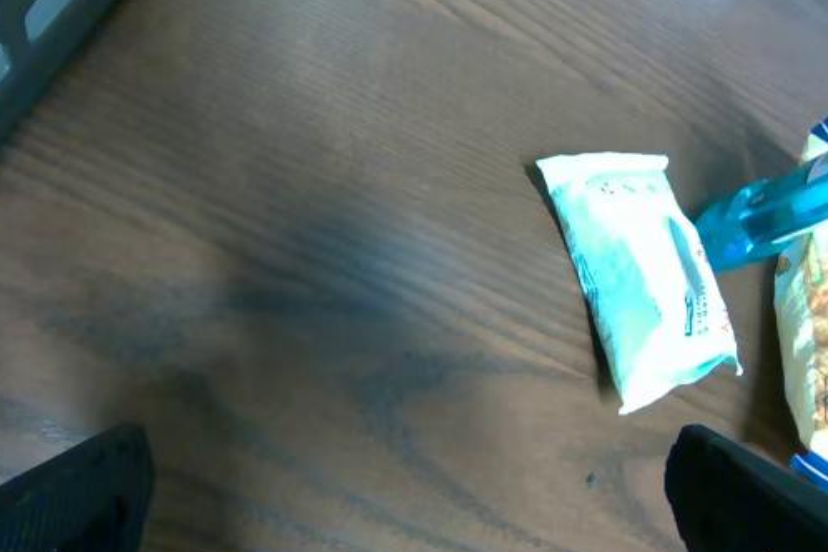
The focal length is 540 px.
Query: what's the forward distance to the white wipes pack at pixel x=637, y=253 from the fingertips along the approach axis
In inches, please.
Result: About 5.8 inches
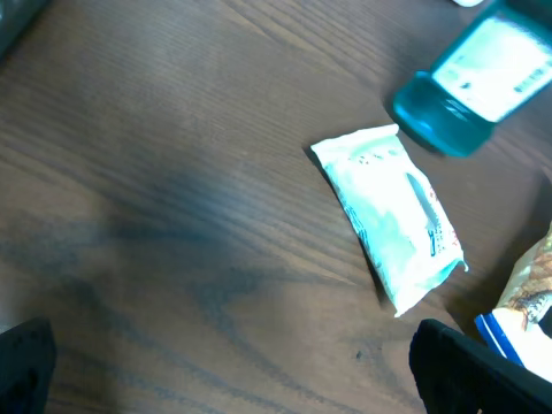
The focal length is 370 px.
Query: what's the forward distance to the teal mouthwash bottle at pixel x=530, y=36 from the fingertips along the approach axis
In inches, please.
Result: About 7.4 inches
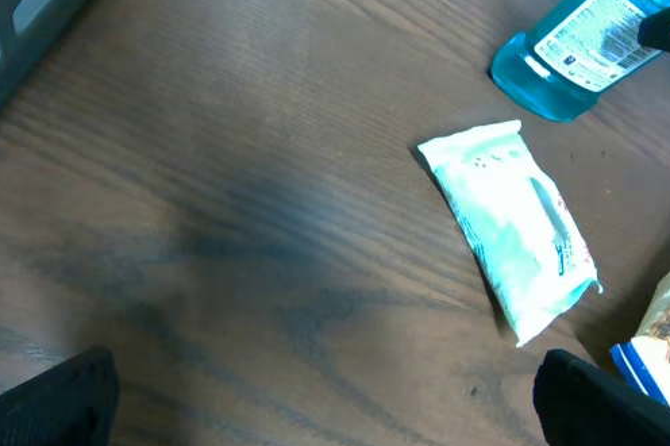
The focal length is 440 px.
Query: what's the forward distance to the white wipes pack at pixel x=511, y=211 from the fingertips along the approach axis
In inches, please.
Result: About 5.7 inches
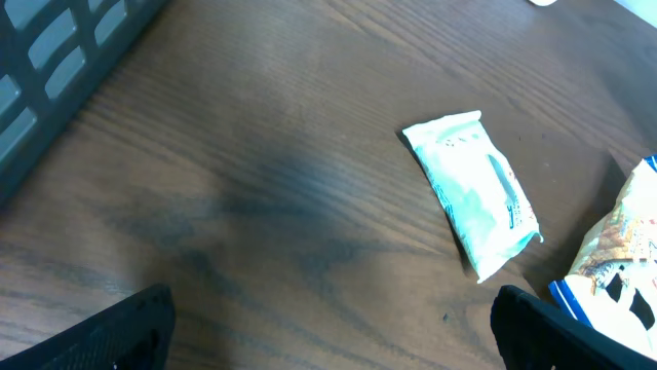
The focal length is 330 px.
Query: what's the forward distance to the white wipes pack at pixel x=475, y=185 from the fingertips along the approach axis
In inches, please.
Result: About 5.9 inches
